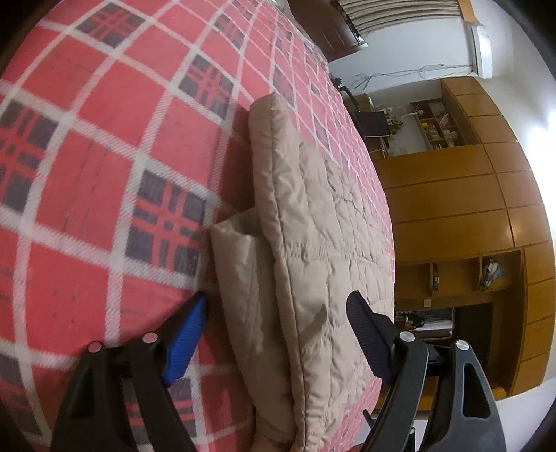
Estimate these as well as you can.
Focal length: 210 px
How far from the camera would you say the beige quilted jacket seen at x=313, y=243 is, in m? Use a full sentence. The camera sees the beige quilted jacket seen at x=313, y=243 at a depth of 0.123 meters.
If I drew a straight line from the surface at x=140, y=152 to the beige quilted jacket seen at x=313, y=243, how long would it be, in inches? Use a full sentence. Measured in 3D, the distance from the surface at x=140, y=152 to the beige quilted jacket seen at x=313, y=243 is 4.1 inches.
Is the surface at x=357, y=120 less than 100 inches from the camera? Yes.
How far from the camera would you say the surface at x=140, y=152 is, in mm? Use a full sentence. From the viewpoint of this photo, the surface at x=140, y=152 is 74 millimeters away.
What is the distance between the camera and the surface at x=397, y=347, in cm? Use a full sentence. The surface at x=397, y=347 sits 6.5 centimeters from the camera.
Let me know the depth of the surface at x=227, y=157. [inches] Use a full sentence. The range from the camera to the surface at x=227, y=157 is 4.6 inches.
